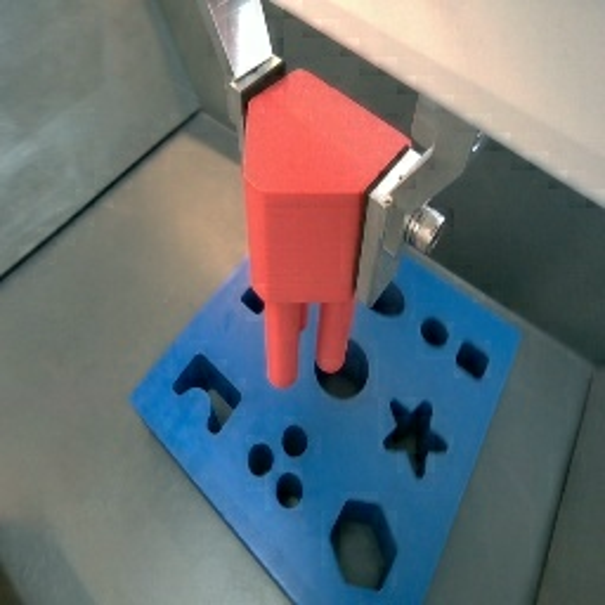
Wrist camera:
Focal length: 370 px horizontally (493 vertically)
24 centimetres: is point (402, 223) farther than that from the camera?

no

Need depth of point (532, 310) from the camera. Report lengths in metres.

0.357 metres

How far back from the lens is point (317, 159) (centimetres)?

11.2 centimetres

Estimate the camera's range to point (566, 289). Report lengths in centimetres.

33.0 centimetres

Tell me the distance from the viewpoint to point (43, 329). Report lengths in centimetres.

37.7 centimetres

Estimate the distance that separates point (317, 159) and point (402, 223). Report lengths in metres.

0.029 metres

